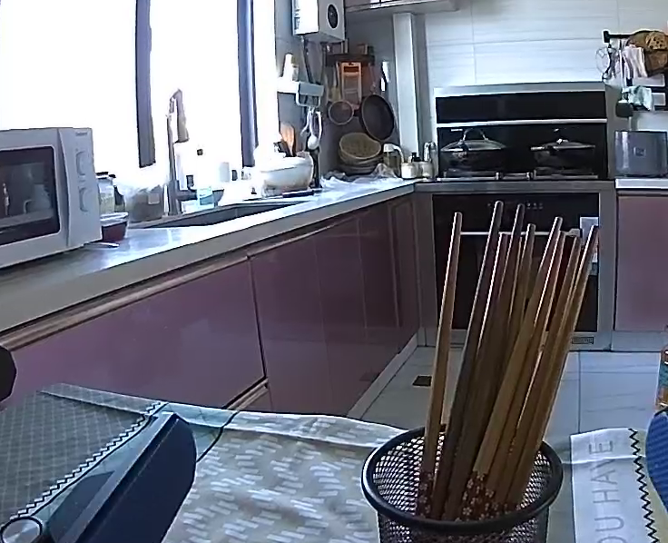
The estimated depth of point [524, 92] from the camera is 2.56 meters.
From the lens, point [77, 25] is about 1.52 meters away.
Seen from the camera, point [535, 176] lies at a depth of 2.29 meters.
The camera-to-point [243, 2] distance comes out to 2.38 meters.
